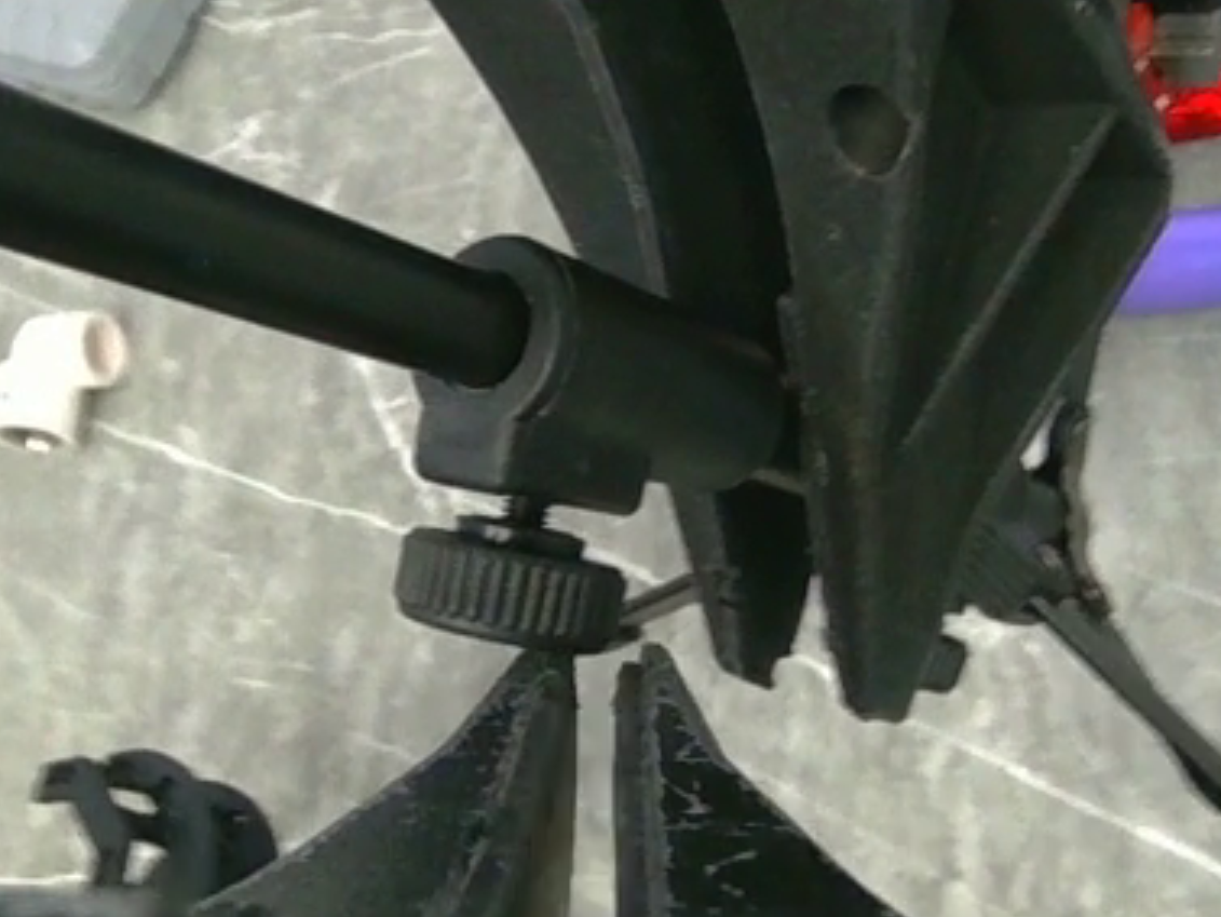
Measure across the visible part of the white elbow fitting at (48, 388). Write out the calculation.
Real size ~ 6.6 cm
Edge pixels: (15, 441), (97, 312)
Size in the image = sqrt((97 - 15)**2 + (441 - 312)**2) = 153 px
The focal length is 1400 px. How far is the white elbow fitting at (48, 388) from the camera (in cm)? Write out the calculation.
Depth = focal length * real size / size in the image = 1400 * 6.6 / 153 = 60.4 cm
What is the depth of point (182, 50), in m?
0.68
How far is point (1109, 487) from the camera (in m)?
0.46
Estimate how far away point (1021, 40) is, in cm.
15.1
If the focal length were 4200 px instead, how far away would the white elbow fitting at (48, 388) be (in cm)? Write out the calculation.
Depth = focal length * real size / size in the image = 4200 * 6.6 / 153 = 181.2 cm
